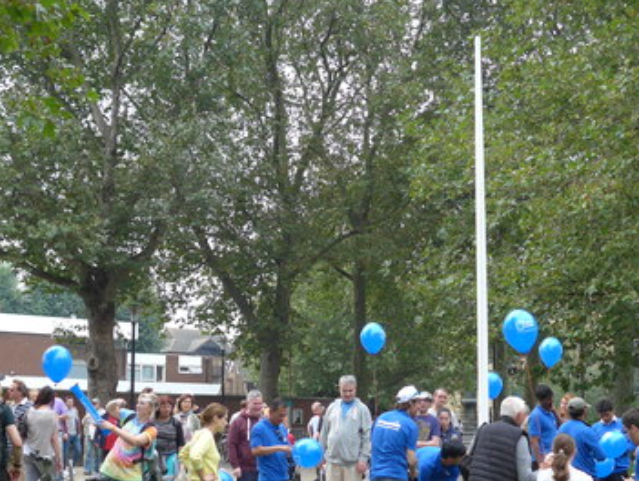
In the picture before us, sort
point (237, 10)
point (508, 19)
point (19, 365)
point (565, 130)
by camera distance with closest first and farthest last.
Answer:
point (565, 130) < point (508, 19) < point (237, 10) < point (19, 365)

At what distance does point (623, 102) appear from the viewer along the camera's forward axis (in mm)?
20418

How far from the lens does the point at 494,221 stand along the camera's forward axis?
2205cm

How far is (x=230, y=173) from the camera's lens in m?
27.7

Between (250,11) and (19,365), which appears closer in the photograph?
(250,11)

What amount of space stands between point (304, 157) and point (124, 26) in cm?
783

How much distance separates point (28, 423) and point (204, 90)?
1872 centimetres

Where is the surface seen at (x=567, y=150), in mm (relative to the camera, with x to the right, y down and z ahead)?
(5380, -1945, 21431)

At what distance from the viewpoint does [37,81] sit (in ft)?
91.4

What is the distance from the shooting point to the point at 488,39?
26679mm

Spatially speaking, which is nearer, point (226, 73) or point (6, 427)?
point (6, 427)

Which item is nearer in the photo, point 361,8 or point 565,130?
point 565,130

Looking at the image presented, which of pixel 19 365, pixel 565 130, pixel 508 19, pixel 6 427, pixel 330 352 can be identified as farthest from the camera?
pixel 19 365

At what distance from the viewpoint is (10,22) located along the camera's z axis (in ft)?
29.8

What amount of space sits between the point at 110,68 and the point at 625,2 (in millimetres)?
14554

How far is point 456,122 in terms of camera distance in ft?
83.8

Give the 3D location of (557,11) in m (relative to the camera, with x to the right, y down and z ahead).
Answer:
(5.97, -5.71, 24.91)

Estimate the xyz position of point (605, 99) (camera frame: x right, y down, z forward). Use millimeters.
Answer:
(5834, -2867, 20219)

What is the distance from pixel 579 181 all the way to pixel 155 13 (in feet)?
45.9

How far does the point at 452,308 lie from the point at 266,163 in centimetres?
1117

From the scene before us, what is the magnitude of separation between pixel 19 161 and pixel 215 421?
18472mm

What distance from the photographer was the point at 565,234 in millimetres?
20162

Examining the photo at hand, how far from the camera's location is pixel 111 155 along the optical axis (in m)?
27.8
